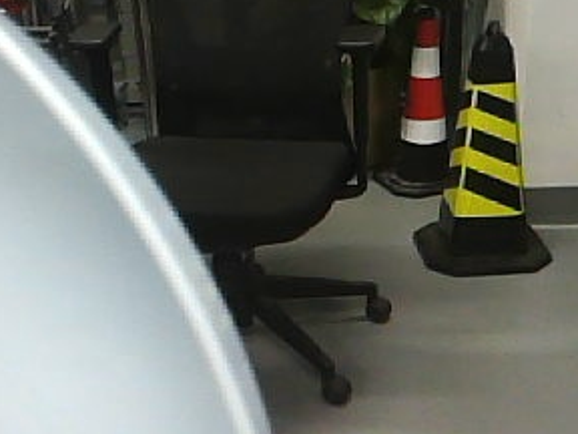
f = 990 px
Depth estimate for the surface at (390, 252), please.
Roughly 269 cm from the viewpoint.
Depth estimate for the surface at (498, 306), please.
Roughly 238 cm from the viewpoint.
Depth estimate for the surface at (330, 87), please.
Roughly 215 cm from the viewpoint.
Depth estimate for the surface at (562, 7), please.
Roughly 258 cm from the viewpoint.
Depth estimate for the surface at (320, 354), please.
Roughly 203 cm from the viewpoint.
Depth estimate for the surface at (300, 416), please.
Roughly 197 cm from the viewpoint.
